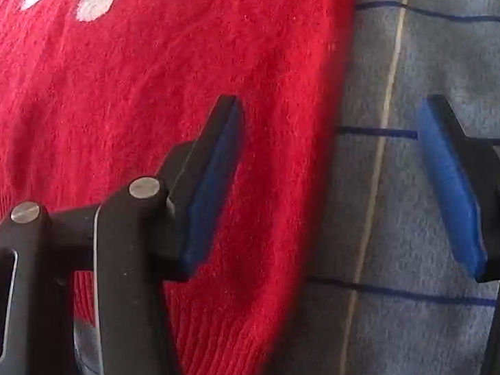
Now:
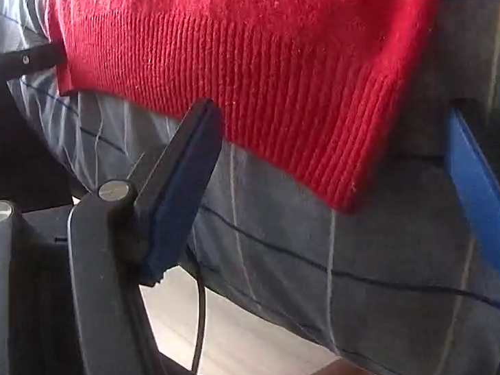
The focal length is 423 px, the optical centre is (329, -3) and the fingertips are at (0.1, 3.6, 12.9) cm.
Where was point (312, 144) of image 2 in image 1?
[196, 364]
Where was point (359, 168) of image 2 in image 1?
out of view
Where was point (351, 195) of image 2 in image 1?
out of view
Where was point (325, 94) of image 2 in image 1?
[203, 335]
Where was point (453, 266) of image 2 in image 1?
out of view
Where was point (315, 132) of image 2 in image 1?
[197, 356]
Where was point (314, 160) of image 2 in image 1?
out of view
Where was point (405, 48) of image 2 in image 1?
[270, 322]
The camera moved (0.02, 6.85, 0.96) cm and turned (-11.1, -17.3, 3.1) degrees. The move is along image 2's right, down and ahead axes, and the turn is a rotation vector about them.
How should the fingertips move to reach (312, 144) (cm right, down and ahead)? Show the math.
Same point in image 1: (196, 364)
Lens distortion: too large to triangulate
Depth by eye ≈ 13.3 cm
Right of the camera ≈ -0.6 cm
Down from the camera ≈ 4.8 cm
Offset = (right, down, depth) - fingertips = (-0.6, 4.8, 13.3) - (0.1, 3.6, 12.9) = (-0.7, 1.2, 0.4) cm
If I closed now, would that point be between the fingertips? maybe
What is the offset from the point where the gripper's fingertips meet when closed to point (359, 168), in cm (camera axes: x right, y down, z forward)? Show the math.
Same point in image 1: out of view, so can't triangulate
Depth by eye ≈ 11.7 cm
Right of the camera ≈ 0.9 cm
Down from the camera ≈ 5.0 cm
Offset = (right, down, depth) - fingertips = (0.9, 5.0, 11.7) - (0.1, 3.6, 12.9) = (0.8, 1.4, -1.2) cm
If I closed now, would that point be between the fingertips? maybe
